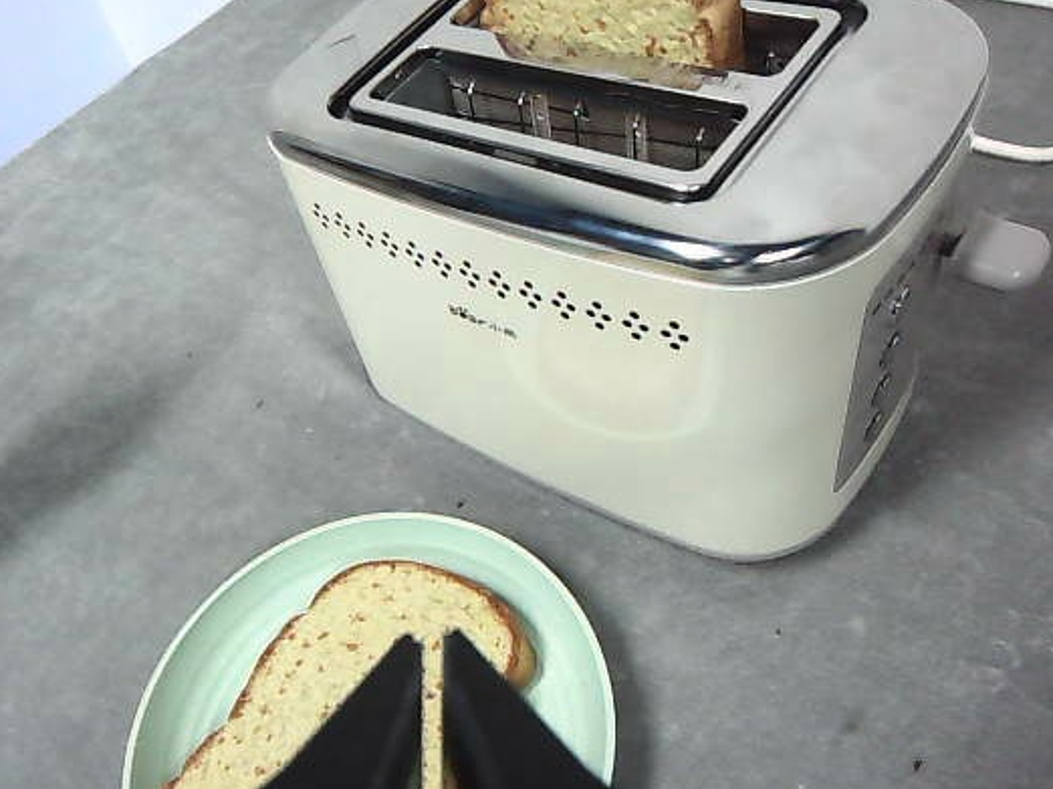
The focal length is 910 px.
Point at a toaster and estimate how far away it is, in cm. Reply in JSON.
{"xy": [642, 277], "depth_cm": 27.7}
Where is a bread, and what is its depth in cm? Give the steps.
Pixel: (557, 9)
Edges: (483, 14), (741, 14)
Size in the image = 741 - 483 = 258 px
True size ~ 10.2 cm
Depth = focal length * true size / size in the image = 910 * 10.2 / 258 = 36.0 cm
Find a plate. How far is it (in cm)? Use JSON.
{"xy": [202, 670], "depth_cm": 40.6}
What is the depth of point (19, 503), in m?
0.522
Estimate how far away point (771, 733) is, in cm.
34.6
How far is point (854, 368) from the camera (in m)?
0.299
